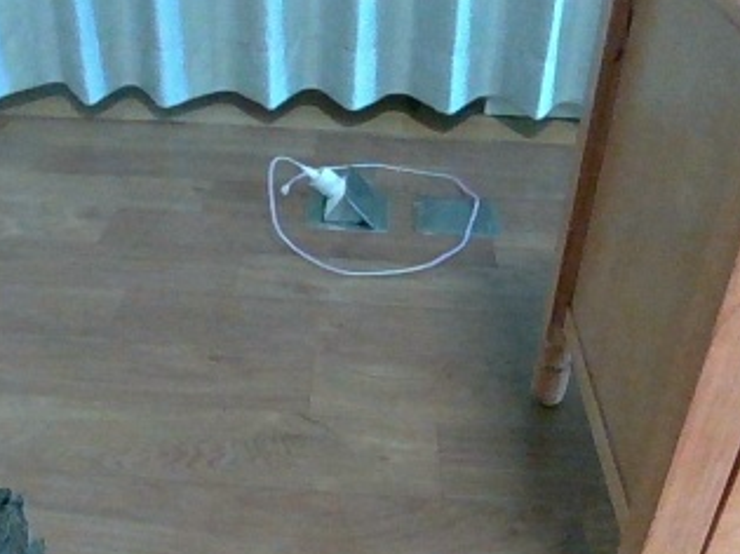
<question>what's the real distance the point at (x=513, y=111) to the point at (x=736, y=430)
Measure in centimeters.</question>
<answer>Approximately 134 centimeters.</answer>
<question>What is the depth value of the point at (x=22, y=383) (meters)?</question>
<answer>I'd estimate 1.01 meters.</answer>
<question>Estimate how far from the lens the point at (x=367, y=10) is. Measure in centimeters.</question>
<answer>Approximately 167 centimeters.</answer>
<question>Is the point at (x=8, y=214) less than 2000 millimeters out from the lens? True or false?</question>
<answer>True</answer>
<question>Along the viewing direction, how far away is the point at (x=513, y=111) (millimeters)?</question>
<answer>1820 millimeters or so.</answer>
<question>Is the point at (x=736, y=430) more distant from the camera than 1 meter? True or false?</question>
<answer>False</answer>
